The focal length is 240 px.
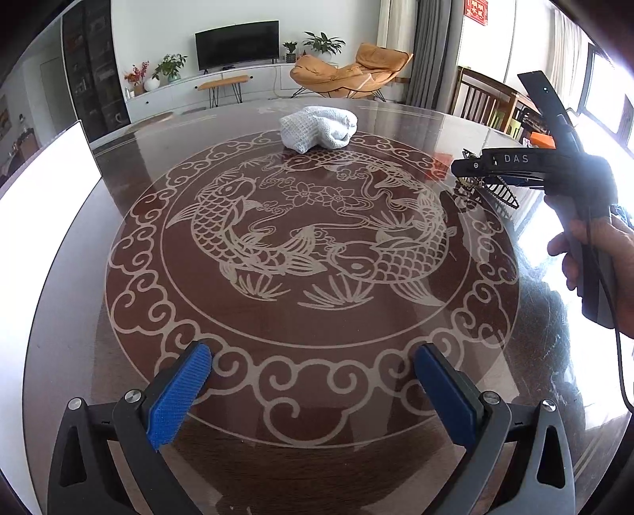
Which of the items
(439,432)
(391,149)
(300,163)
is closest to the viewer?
(439,432)

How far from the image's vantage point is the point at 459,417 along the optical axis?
61mm

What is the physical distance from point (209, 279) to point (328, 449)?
0.11m

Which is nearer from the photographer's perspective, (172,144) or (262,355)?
(262,355)

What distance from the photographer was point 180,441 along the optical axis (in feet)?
0.28

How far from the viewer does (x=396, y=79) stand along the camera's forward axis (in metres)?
1.81

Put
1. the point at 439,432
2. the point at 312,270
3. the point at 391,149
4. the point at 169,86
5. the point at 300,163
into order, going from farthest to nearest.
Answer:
the point at 169,86 > the point at 391,149 > the point at 300,163 > the point at 312,270 > the point at 439,432

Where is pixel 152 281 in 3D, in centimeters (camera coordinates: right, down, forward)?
(-10.5, 0.4, 13.7)

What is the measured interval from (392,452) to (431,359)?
4.8 cm

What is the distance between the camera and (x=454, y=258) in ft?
0.51

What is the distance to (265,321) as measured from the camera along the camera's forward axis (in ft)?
0.41

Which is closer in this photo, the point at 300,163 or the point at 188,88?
the point at 300,163

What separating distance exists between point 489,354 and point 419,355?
56 millimetres

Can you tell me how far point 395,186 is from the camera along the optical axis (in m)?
0.20

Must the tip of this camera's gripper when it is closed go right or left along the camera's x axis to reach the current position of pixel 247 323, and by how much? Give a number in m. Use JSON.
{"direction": "left", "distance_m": 0.033}

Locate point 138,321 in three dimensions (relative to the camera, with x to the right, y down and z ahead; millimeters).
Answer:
(-104, 28, 120)

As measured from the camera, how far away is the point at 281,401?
0.10m

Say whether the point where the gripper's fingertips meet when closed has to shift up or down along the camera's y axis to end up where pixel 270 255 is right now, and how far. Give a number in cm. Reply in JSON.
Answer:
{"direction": "up", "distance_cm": 4.7}

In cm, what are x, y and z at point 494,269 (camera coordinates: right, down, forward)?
(14.2, -0.4, 14.9)

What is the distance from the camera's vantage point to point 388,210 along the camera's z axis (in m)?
0.18

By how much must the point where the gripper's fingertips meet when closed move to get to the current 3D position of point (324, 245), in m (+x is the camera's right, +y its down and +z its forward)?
(0.009, -0.054, 0.026)

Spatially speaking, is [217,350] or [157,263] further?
[157,263]

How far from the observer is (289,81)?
1.90 meters

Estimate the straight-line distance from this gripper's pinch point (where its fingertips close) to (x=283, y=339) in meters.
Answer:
0.02

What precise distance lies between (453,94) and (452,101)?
0.244 ft

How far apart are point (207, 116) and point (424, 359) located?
0.46 metres

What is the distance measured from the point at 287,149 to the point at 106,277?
0.700 feet
